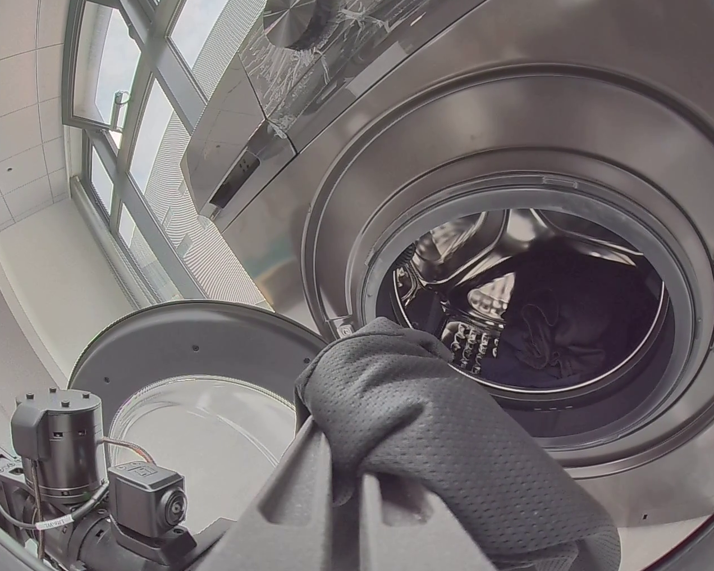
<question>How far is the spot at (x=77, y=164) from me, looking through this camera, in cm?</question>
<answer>Around 271.0 centimetres.</answer>
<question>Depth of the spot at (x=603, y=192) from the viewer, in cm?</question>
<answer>I'd estimate 14.5 centimetres.</answer>
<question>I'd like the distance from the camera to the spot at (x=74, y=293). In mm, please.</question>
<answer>About 2566 millimetres from the camera.</answer>
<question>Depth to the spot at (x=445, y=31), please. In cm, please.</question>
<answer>That's 13.0 centimetres.</answer>
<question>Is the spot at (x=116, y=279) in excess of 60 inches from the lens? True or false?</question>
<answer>True</answer>
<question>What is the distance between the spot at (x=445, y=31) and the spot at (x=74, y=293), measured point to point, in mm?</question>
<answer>Close to 4181 millimetres.</answer>
